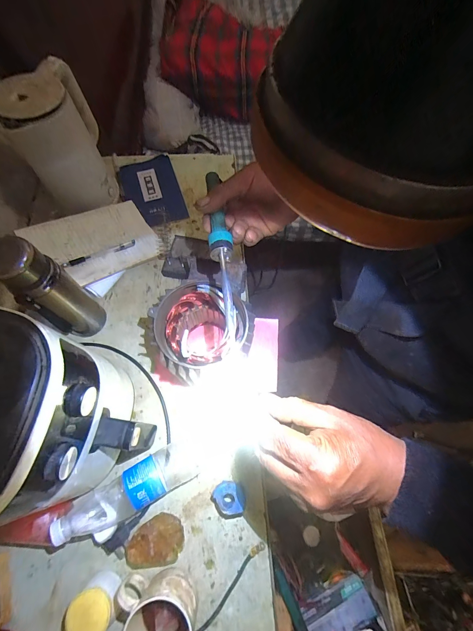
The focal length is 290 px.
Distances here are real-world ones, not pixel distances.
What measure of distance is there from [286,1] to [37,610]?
7.707 feet

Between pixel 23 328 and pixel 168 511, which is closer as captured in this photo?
pixel 23 328

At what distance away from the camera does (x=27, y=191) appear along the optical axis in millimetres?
657

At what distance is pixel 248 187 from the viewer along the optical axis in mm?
330

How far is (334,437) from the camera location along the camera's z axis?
22.9 centimetres

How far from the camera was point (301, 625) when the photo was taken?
0.501 m

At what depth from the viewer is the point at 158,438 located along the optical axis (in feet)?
1.679

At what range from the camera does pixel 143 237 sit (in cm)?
64.4

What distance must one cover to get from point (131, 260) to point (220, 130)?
2.912 ft

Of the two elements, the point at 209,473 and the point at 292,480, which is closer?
the point at 292,480

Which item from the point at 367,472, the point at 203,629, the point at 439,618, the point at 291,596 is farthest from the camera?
the point at 439,618

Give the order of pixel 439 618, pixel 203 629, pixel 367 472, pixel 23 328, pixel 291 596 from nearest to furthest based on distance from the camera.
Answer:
1. pixel 367 472
2. pixel 23 328
3. pixel 203 629
4. pixel 291 596
5. pixel 439 618

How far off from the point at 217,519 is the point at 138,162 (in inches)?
31.83

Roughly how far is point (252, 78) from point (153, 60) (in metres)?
0.536

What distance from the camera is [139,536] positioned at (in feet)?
1.366

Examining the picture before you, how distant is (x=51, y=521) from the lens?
41.6cm

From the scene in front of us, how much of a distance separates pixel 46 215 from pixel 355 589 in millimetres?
986

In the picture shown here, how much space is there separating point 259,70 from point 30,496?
1.444m

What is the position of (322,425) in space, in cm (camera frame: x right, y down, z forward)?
(7.3, 9.3, 24.4)

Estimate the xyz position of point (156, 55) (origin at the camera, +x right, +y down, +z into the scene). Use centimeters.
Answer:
(-37.2, -121.2, 134.2)

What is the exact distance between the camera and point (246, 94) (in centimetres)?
111.6

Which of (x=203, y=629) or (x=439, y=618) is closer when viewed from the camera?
(x=203, y=629)

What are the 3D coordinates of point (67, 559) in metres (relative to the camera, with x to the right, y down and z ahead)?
(-0.263, 0.380, 0.448)
